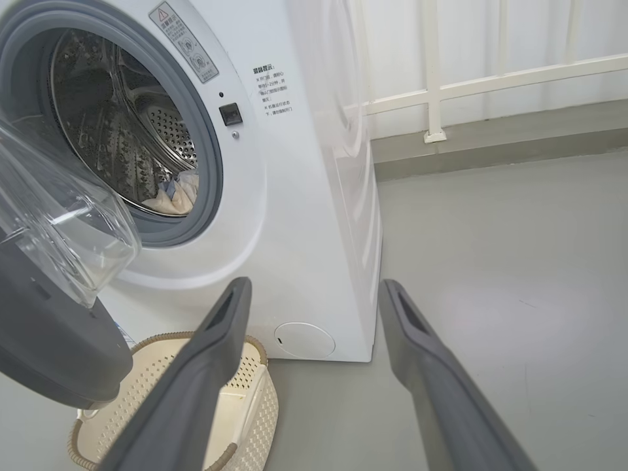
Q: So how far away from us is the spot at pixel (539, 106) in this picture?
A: About 107.6 cm from the camera.
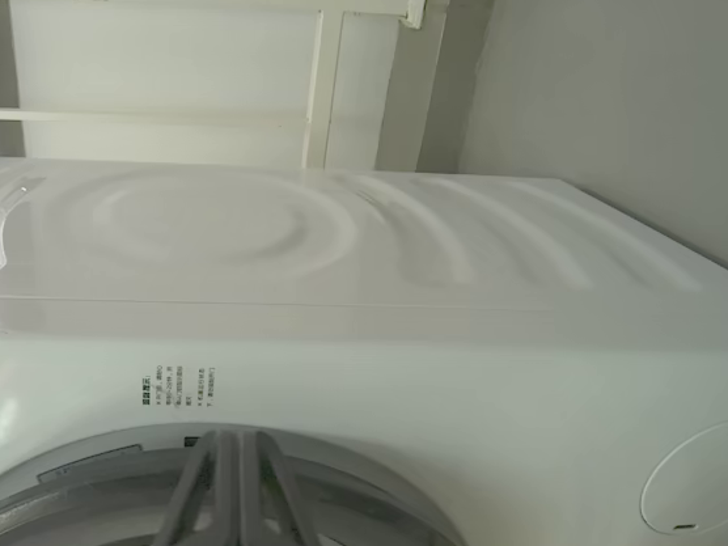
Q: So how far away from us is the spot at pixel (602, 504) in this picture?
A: About 47.8 cm from the camera.
